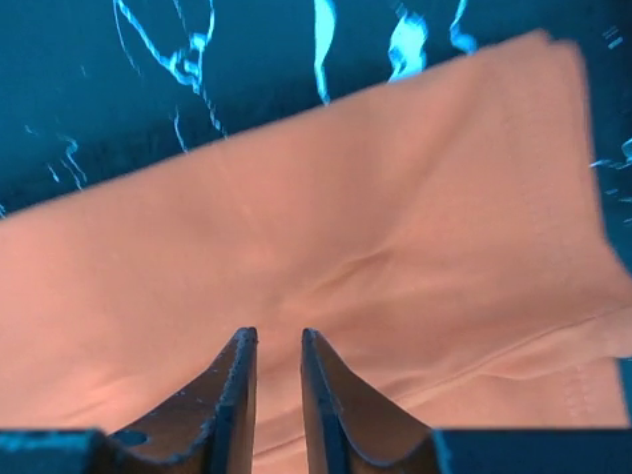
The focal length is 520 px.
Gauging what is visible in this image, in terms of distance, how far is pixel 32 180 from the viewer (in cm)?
18.0

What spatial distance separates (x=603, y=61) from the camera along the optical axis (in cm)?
17.4

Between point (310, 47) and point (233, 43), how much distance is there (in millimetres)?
26

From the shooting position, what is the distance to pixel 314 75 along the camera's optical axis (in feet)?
0.58

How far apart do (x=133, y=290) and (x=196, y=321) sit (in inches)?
0.95

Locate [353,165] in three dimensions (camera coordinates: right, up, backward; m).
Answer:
(0.012, 0.022, -0.169)

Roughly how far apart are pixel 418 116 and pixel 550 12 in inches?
2.12

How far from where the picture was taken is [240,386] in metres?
0.10

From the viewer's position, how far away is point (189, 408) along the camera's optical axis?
8.7 centimetres

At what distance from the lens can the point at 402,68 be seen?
17.5 cm

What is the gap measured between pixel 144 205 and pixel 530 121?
0.416 ft

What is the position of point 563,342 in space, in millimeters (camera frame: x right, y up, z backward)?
(82, -35, -176)

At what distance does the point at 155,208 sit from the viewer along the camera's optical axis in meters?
0.17

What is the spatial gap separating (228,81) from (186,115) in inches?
0.70

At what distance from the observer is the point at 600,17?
0.17 meters

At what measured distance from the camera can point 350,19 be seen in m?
0.17

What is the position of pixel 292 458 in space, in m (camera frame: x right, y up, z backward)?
(-0.009, -0.080, -0.183)

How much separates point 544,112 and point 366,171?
0.06 meters
